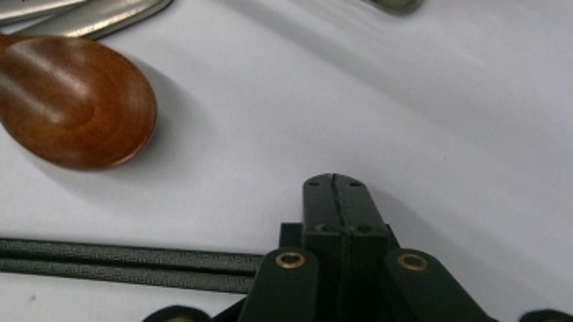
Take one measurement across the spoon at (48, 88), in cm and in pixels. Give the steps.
Actual span ≈ 4.0 cm
Endpoints: (37, 154), (58, 36)
Apparent span = √((58 - 37)² + (154 - 36)²) = 120 px
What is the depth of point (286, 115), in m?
0.123
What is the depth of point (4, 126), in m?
0.111
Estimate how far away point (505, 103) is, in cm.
12.3
